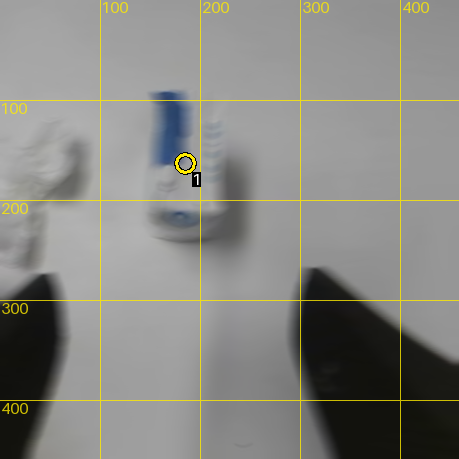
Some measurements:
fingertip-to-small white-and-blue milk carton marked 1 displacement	right: 0 cm, up: 0 cm, forward: 12 cm
